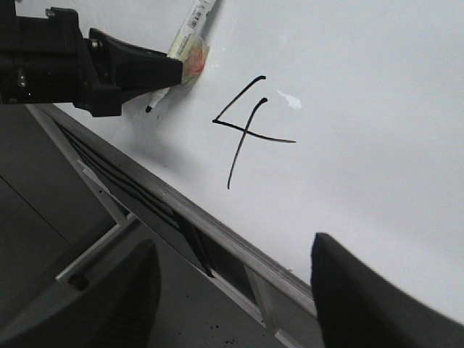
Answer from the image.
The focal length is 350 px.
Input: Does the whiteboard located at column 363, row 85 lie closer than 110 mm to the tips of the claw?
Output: No
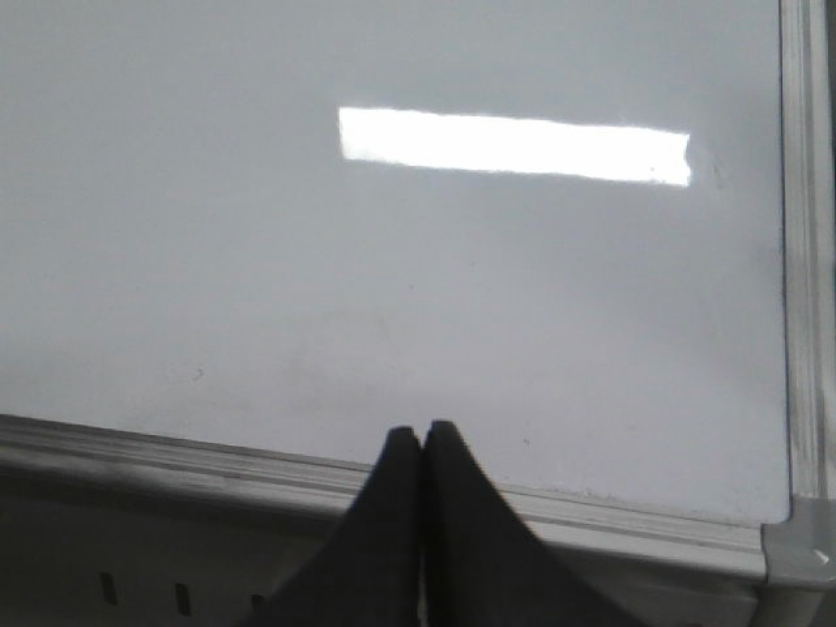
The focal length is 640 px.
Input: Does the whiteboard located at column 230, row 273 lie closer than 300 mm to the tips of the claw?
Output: Yes
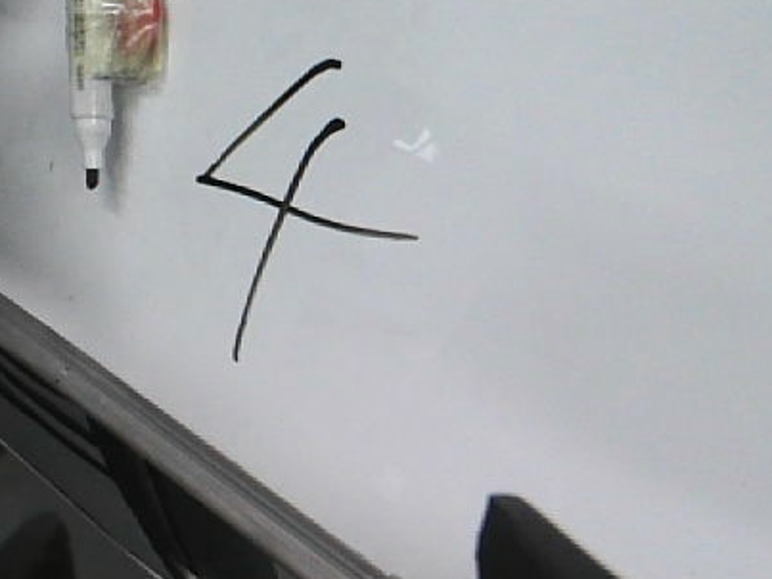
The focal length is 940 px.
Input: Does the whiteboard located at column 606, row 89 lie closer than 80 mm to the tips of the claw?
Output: No
